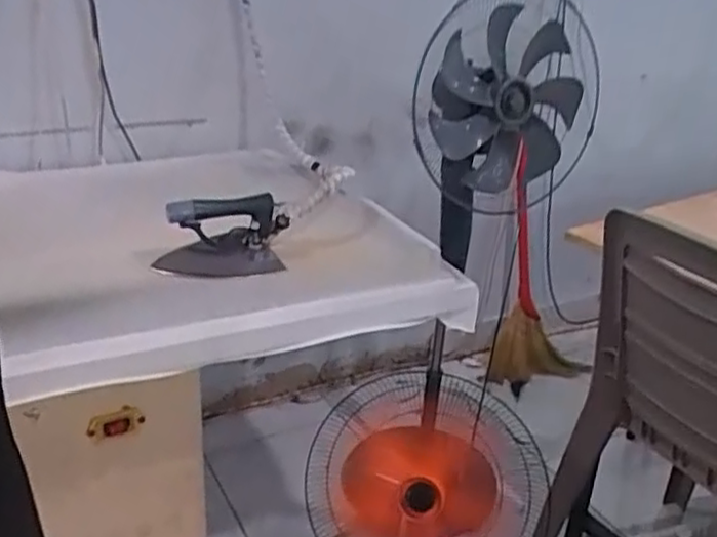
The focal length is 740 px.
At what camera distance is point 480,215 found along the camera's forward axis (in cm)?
152.0

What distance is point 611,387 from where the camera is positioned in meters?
1.499

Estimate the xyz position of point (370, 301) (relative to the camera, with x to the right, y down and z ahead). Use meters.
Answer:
(0.019, 0.051, 1.126)

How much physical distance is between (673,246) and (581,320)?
162.1 centimetres

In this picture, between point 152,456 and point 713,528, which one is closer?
point 152,456

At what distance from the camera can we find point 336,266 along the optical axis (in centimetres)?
131.5

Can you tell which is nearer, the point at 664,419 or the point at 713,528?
the point at 664,419

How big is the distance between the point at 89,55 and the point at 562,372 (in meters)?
1.869

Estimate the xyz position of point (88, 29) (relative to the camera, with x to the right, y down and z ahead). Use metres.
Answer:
(-0.549, -0.487, 1.498)

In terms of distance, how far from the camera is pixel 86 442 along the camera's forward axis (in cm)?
117.6

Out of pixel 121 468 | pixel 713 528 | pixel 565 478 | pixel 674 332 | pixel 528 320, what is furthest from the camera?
pixel 528 320

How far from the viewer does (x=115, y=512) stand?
1.206 metres

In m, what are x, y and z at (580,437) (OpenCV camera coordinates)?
(0.464, 0.354, 1.543)

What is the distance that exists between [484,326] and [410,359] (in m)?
0.289

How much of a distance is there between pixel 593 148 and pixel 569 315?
2.343ft

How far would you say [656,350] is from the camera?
53.67 inches

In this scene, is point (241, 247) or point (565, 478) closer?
point (241, 247)

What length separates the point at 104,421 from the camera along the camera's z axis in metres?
1.165

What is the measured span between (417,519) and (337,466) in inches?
21.32

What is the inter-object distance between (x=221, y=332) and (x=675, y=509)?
156.7 centimetres

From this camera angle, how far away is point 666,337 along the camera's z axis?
4.360 ft

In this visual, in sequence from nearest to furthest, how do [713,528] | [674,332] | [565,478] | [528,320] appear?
[674,332] → [565,478] → [713,528] → [528,320]

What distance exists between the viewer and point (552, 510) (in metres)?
1.597
